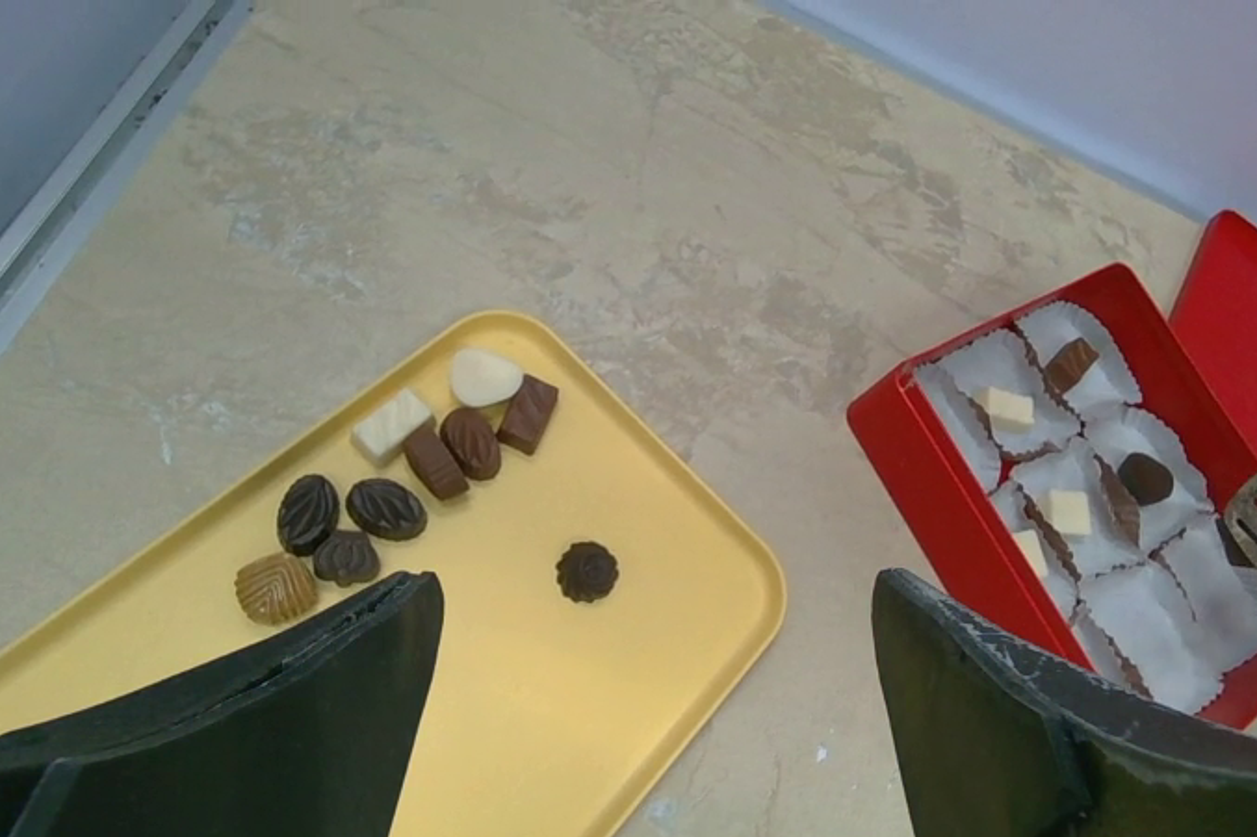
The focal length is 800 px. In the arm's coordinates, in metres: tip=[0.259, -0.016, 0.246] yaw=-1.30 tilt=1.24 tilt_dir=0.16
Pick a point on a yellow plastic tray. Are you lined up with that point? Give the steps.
Yellow plastic tray: at (576, 687)
Spot straight below the gripper: (520, 701)
Error right in the image ≈ 0.025 m
Error up in the image ≈ 0.007 m
Image right, in the arm's axes = (cos(yaw), sin(yaw)) = (cos(-1.30), sin(-1.30)) = (0.267, -0.964)
Image up, in the arm's axes = (-sin(yaw), cos(yaw)) = (0.964, 0.267)
Move = error right × image right + error up × image up = 0.025 × (0.267, -0.964) + 0.007 × (0.964, 0.267) = (0.013, -0.022) m
New position = tip + move = (0.259, -0.016) + (0.013, -0.022) = (0.272, -0.038) m
Length of the move = √(0.013² + (-0.022)²) = 0.026 m
Lined up (within 0.02 m)? 0.026 ≥ 0.02, so no
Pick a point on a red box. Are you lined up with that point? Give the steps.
Red box: at (958, 529)
Spot straight below the gripper: (520, 701)
Error right in the image ≈ 0.215 m
Error up in the image ≈ 0.089 m
Image right, in the arm's axes = (cos(yaw), sin(yaw)) = (cos(-1.30), sin(-1.30)) = (0.267, -0.964)
Image up, in the arm's axes = (-sin(yaw), cos(yaw)) = (0.964, 0.267)
Move = error right × image right + error up × image up = 0.215 × (0.267, -0.964) + 0.089 × (0.964, 0.267) = (0.143, -0.183) m
New position = tip + move = (0.259, -0.016) + (0.143, -0.183) = (0.402, -0.199) m
Length of the move = √(0.143² + (-0.183)²) = 0.232 m
Lined up (within 0.02 m)? 0.232 ≥ 0.02, so no
